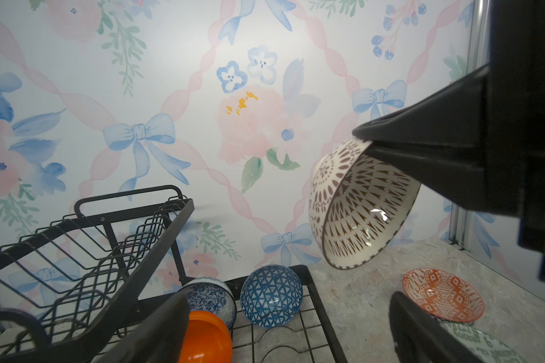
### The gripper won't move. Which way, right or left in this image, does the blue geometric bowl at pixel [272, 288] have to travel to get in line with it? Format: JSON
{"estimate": "right"}

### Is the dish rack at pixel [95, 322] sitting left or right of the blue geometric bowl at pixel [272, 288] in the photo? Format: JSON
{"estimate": "left"}

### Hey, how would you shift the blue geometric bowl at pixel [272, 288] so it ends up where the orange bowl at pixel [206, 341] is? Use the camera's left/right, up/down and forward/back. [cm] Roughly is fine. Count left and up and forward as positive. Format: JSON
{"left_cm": 10, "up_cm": -3, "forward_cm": -11}

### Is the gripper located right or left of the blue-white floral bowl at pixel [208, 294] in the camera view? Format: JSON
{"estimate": "right"}

